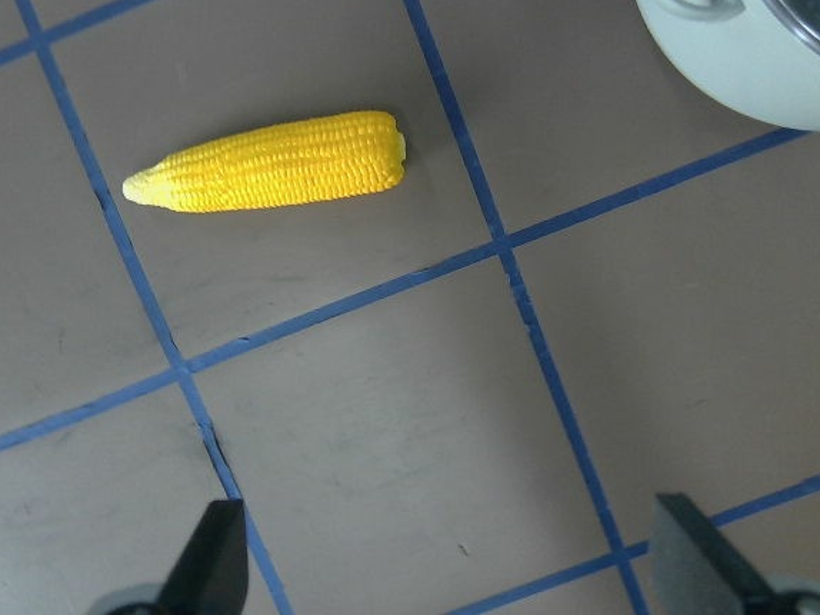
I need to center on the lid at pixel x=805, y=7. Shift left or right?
Right for the lid at pixel x=805, y=7.
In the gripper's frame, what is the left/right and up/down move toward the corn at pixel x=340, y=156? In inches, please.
You'd move 1.7 in left and 4.0 in up.
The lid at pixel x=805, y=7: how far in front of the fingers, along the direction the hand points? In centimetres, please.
That'd be 15.5 cm.
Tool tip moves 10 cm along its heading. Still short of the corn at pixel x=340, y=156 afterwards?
Yes.
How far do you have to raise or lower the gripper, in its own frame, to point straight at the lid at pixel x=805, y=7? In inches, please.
It's 6.4 in up in the gripper's frame.
